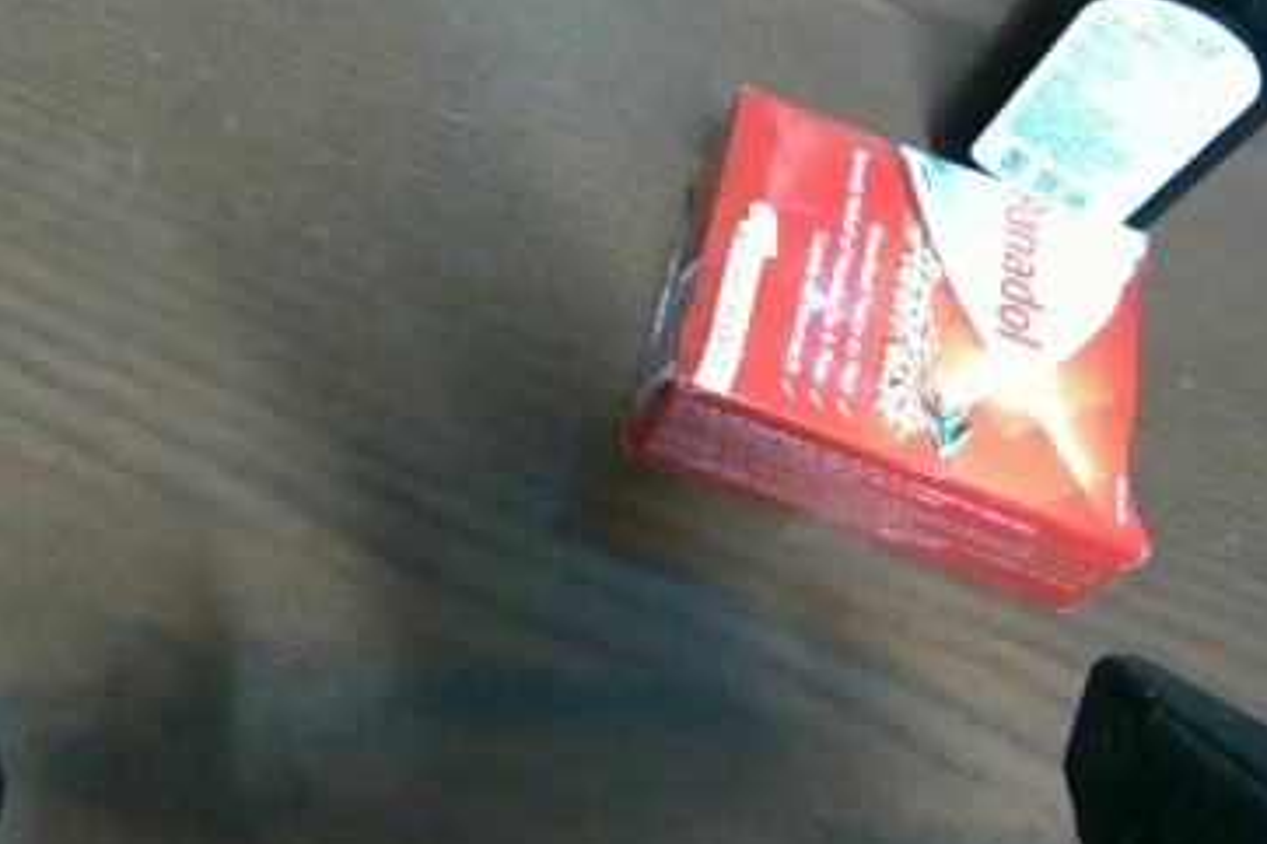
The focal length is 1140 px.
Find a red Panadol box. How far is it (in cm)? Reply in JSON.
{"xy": [890, 372], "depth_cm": 19.5}
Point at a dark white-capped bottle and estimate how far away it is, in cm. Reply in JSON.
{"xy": [1153, 50], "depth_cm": 21.1}
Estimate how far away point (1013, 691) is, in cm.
20.3
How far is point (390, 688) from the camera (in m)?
0.185
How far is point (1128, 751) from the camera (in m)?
0.081
